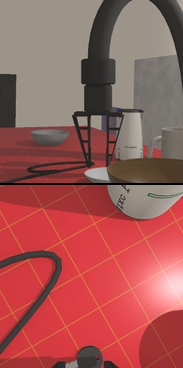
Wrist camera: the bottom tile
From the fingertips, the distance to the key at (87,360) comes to 1.2 cm.
